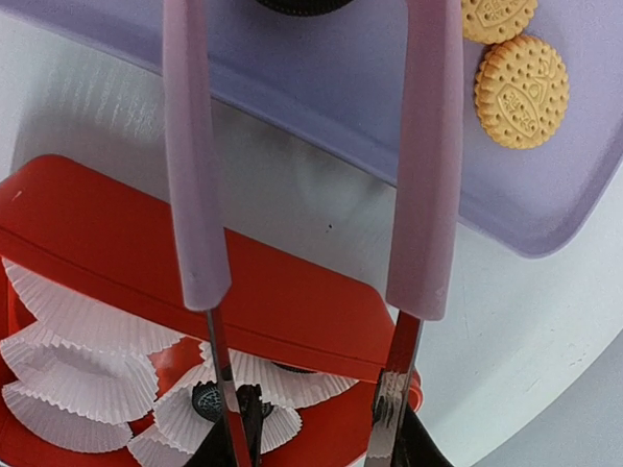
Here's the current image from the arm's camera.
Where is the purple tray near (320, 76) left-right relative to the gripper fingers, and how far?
Right: 0.1 inches.
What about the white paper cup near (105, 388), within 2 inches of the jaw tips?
No.
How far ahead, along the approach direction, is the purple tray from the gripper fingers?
2.5 inches.
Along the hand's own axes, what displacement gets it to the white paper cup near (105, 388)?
Left: 4.5 inches; down: 2.6 inches; forward: 1.6 inches.
